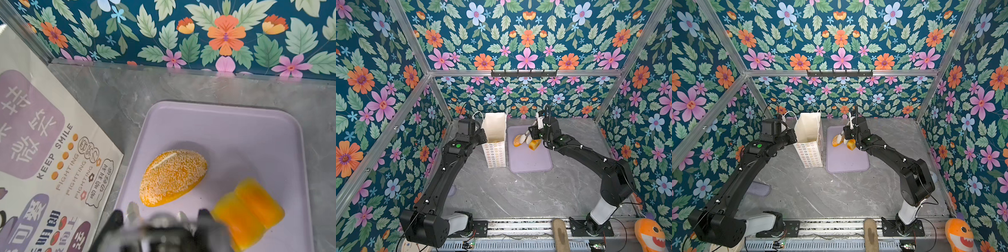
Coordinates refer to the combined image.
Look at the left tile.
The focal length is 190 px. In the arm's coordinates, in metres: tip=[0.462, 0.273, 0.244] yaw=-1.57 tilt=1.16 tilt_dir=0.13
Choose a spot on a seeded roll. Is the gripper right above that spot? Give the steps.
Seeded roll: pixel (172, 177)
Going straight down, the gripper lands at: (157, 218)
Gap right in the image ~ -0.025 m, ignoring height (the point only appears right of the landing spot because of the viewpoint)
Gap up in the image ~ 0.079 m
Image right, in the arm's axes = (cos(yaw), sin(yaw)) = (cos(-1.57), sin(-1.57)) = (0.001, -1.000)
Image up, in the arm's axes = (-sin(yaw), cos(yaw)) = (1.000, 0.001)
Move = gap right * image right + gap up * image up = -0.025 * (0.001, -1.000) + 0.079 * (1.000, 0.001) = (0.079, 0.025) m
Goal = tip + move = (0.462, 0.273) + (0.079, 0.025) = (0.541, 0.298) m
Distance to move = sqrt(0.079**2 + 0.025**2) = 0.083 m
Lined up (within 0.02 m)? 0.083 >= 0.02, so no
